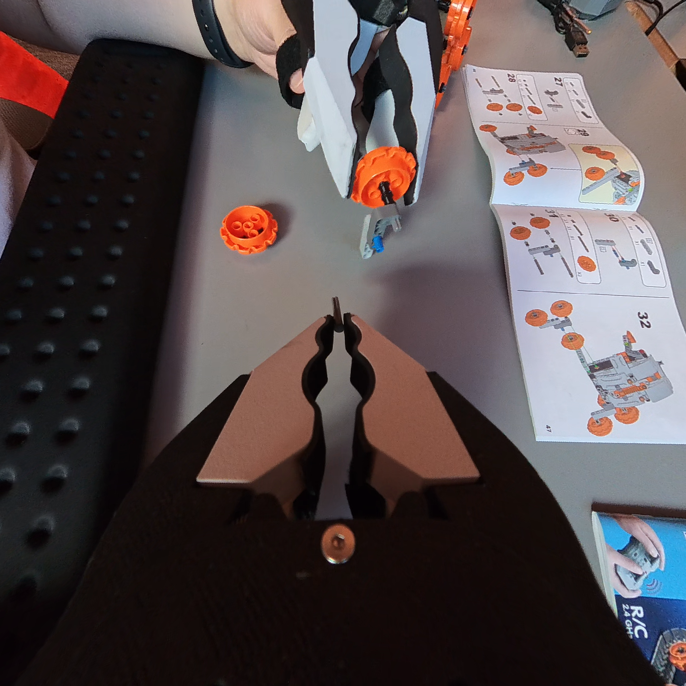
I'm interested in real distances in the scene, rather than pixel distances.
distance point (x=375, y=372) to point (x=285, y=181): 0.209 meters.
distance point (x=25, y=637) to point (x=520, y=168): 0.398 meters.
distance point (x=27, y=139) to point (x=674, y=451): 0.695 meters.
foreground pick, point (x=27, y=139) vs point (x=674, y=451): Point (x=674, y=451).
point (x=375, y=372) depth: 0.096 meters.
